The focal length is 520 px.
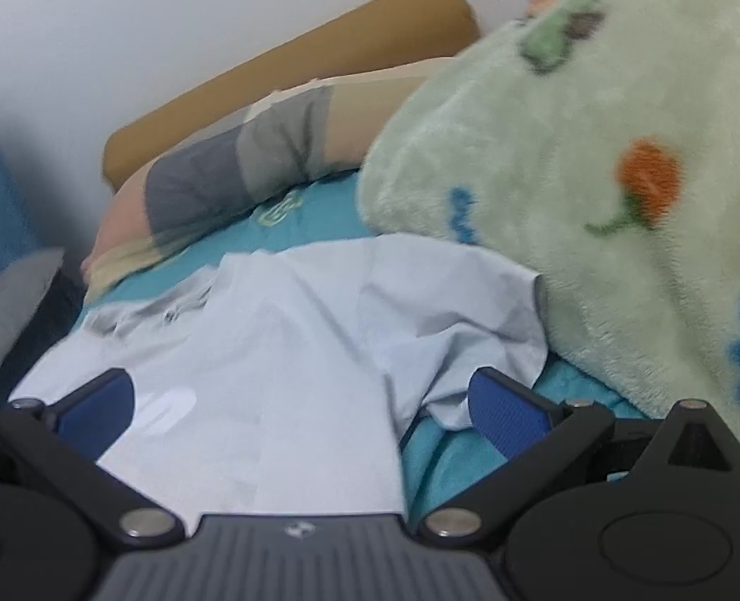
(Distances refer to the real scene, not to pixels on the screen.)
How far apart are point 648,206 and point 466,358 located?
0.146m

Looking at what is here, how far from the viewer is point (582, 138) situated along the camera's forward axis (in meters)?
0.269

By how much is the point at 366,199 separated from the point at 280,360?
0.574ft

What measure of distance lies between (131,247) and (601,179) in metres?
0.666

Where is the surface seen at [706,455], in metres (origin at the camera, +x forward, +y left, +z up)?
(0.078, -0.062, -0.029)

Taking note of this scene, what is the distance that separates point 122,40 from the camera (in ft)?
3.186

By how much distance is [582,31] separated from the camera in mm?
276

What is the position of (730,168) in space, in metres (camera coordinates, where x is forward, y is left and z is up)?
(0.200, -0.174, 0.056)

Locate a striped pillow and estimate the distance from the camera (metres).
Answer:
(238, 171), 0.715 metres

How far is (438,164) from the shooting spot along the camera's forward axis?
37.9 centimetres

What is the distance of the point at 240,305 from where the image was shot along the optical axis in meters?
0.486

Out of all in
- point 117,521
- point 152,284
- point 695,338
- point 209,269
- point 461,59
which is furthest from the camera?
point 152,284

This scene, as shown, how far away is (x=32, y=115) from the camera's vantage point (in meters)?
1.042

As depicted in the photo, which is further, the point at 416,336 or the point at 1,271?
the point at 1,271

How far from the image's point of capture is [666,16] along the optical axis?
0.758ft

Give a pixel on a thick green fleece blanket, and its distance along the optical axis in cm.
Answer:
(646, 207), 24.0 cm

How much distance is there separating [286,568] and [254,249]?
24.02 inches

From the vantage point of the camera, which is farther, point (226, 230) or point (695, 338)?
point (226, 230)

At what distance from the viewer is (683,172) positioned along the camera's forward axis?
0.222 metres
